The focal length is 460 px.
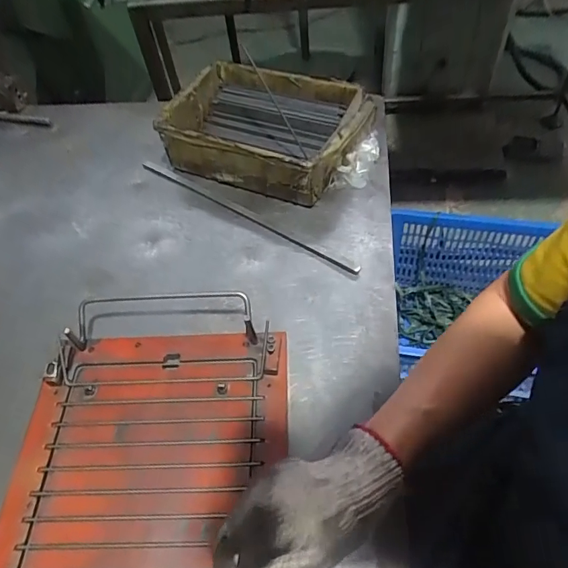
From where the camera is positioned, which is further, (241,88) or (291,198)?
(241,88)

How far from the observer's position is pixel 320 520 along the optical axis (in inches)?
11.16

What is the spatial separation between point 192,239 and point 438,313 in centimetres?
87.9

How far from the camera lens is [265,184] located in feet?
1.97

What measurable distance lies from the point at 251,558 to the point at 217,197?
44.9cm

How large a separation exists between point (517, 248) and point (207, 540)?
3.442 ft

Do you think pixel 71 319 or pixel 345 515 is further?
pixel 71 319

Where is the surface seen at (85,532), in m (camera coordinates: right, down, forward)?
(-0.163, 0.205, 0.378)

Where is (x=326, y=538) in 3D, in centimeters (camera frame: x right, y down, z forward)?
(2.6, 15.8, 28.5)

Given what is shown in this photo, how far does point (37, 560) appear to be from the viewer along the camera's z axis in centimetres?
36.8

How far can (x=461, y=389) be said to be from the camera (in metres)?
0.35

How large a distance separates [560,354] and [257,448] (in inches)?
9.93

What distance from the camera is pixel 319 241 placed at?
56.3 centimetres

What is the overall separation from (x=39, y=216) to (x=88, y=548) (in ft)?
1.41

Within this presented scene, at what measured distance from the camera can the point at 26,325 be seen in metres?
0.54

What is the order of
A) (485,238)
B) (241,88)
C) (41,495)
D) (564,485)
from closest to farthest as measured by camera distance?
(564,485)
(41,495)
(241,88)
(485,238)

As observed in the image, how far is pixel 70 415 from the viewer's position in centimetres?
44.0

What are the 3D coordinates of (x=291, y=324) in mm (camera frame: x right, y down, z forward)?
(8, 44, 495)

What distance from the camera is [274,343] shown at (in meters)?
0.45

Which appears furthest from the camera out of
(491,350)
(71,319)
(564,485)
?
(71,319)

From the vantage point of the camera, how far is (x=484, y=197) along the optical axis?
1.59 m

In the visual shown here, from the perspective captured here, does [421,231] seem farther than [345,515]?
Yes

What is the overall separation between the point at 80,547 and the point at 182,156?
0.47 metres
